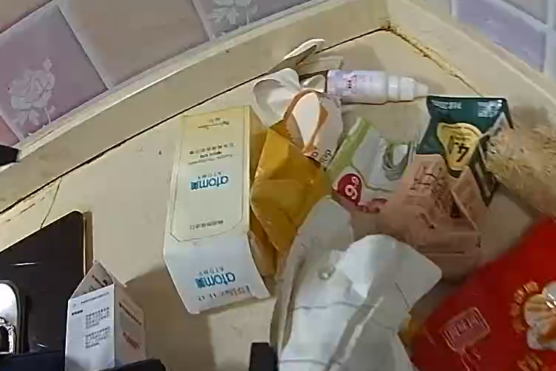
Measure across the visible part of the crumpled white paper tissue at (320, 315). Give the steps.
True size ≈ 3.6 cm
Opposite edges: (275, 308), (403, 328)
Size in pixels = sqrt((403 - 275)^2 + (328 - 308)^2) = 130 px
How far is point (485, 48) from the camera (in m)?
0.27
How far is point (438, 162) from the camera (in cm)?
22.3
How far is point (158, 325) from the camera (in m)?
0.26
